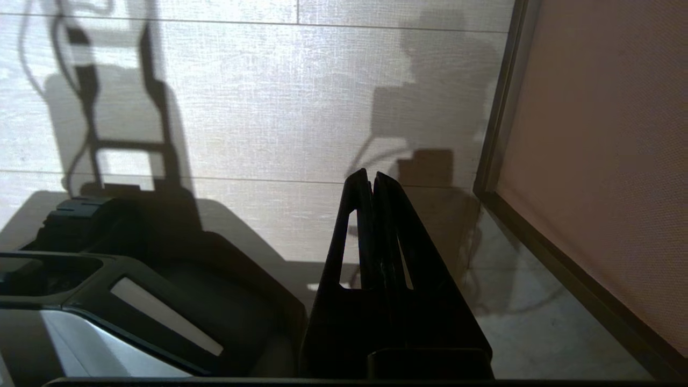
Tell me the distance from the camera to the spot at pixel <555, 203>. As far as I can tell, the spot at pixel <555, 203> is 0.324 metres from the camera.
Tell me the distance from the camera to the spot at pixel <371, 115>. As far as I can tell, the spot at pixel <371, 115> is 0.447 metres from the camera.
Tell me the distance from the camera to the spot at pixel <469, 188>. As far as I can tell, the spot at pixel <469, 188> is 0.482 metres from the camera.
